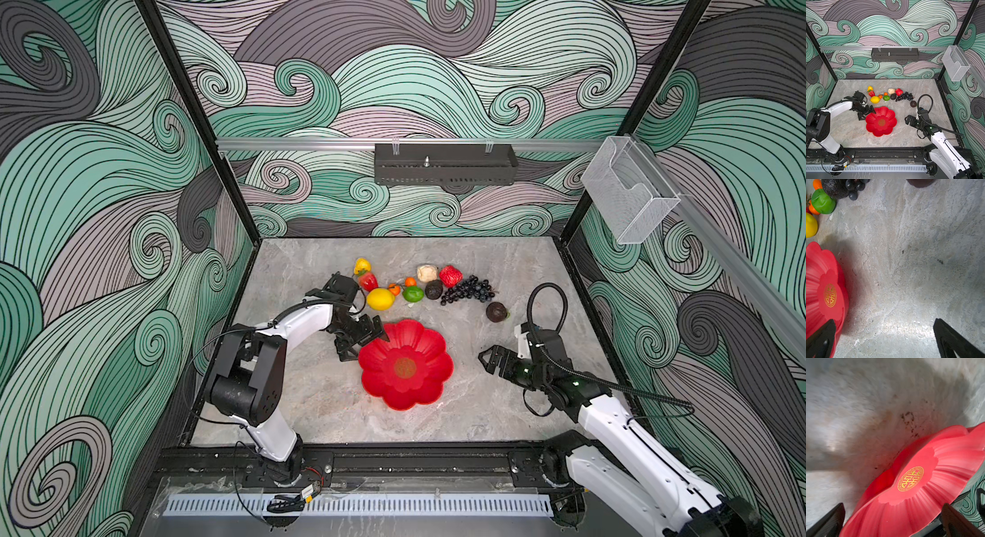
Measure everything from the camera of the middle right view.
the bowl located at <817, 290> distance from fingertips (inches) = 10.2
